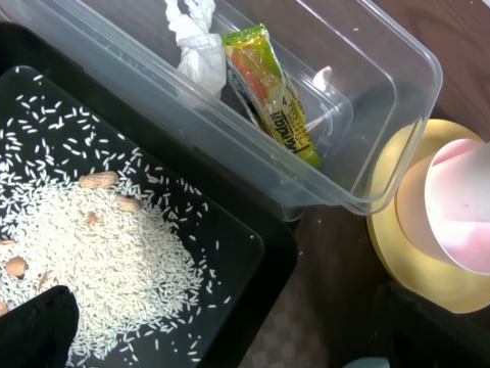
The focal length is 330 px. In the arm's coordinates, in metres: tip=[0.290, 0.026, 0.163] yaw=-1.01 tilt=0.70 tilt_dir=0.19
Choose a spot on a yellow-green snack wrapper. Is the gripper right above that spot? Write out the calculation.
Yellow-green snack wrapper: at (258, 81)
Spot straight below the gripper: (155, 266)
Gap right in the image ~ 0.075 m
Gap up in the image ~ 0.152 m
Image right, in the arm's axes = (cos(yaw), sin(yaw)) = (cos(-1.01), sin(-1.01)) = (0.532, -0.847)
Image up, in the arm's axes = (-sin(yaw), cos(yaw)) = (0.847, 0.532)
Move = gap right * image right + gap up * image up = 0.075 * (0.532, -0.847) + 0.152 * (0.847, 0.532) = (0.169, 0.017) m
Goal = tip + move = (0.290, 0.026) + (0.169, 0.017) = (0.459, 0.043) m
Length of the move = sqrt(0.169**2 + 0.017**2) = 0.170 m
Lined up (within 0.02 m)? 0.170 >= 0.02, so no
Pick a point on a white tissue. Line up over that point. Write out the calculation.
White tissue: at (202, 65)
Spot straight below the gripper: (155, 266)
Gap right in the image ~ 0.024 m
Gap up in the image ~ 0.151 m
Image right, in the arm's axes = (cos(yaw), sin(yaw)) = (cos(-1.01), sin(-1.01)) = (0.532, -0.847)
Image up, in the arm's axes = (-sin(yaw), cos(yaw)) = (0.847, 0.532)
Move = gap right * image right + gap up * image up = 0.024 * (0.532, -0.847) + 0.151 * (0.847, 0.532) = (0.141, 0.060) m
Goal = tip + move = (0.290, 0.026) + (0.141, 0.060) = (0.431, 0.086) m
Length of the move = sqrt(0.141**2 + 0.060**2) = 0.153 m
Lined up before moving (within 0.02 m)? 0.153 >= 0.02, so no
